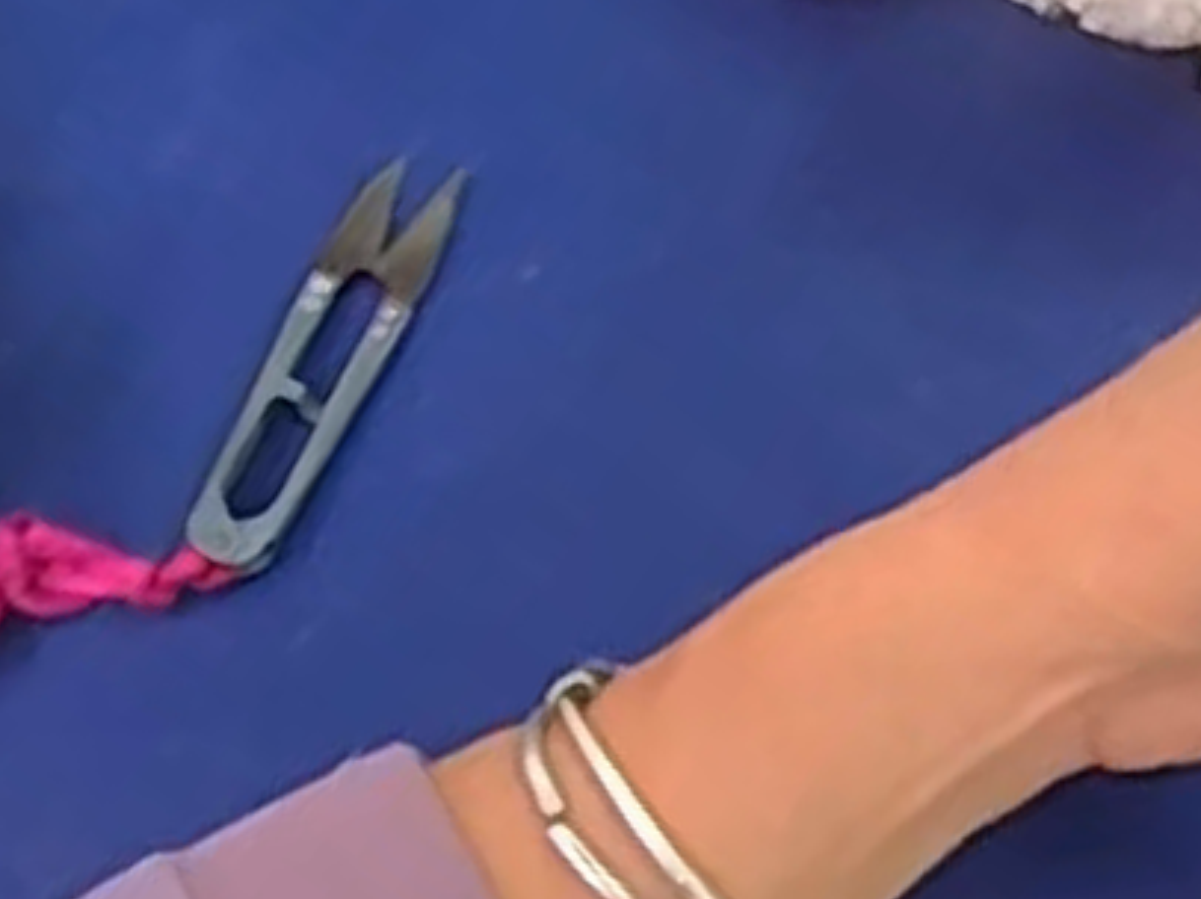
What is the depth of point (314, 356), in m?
0.44
